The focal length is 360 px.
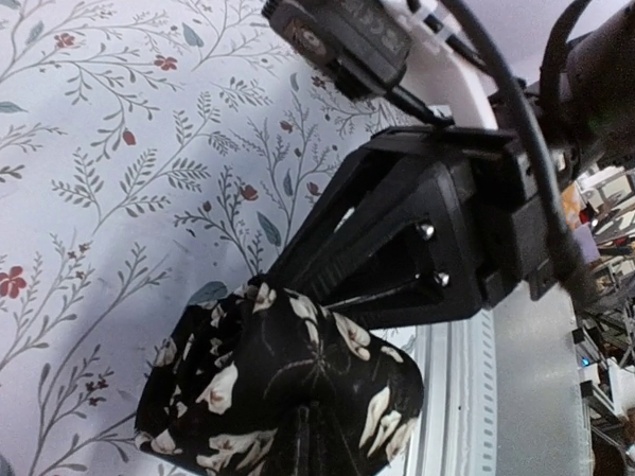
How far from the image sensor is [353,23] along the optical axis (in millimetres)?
101

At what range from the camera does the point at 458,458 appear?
229mm

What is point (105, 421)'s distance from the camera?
0.378 feet

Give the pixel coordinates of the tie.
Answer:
(237,380)

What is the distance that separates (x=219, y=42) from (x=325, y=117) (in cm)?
11.5

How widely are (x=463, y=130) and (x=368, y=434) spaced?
110mm

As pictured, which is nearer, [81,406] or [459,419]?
[81,406]

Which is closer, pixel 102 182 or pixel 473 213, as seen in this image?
pixel 473 213

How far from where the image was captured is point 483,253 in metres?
0.125

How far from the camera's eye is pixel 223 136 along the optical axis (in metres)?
0.226

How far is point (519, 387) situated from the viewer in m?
0.338

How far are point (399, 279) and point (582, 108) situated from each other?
11.1cm

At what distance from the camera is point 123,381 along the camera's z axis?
0.128 m

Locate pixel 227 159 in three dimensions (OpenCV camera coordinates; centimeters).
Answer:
(-5.6, -4.9, 21.9)

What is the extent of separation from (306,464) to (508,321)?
391 mm

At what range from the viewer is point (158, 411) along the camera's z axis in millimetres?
104

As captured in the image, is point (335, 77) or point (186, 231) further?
point (186, 231)

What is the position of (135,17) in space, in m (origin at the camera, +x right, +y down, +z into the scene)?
(-0.140, -0.171, 0.219)
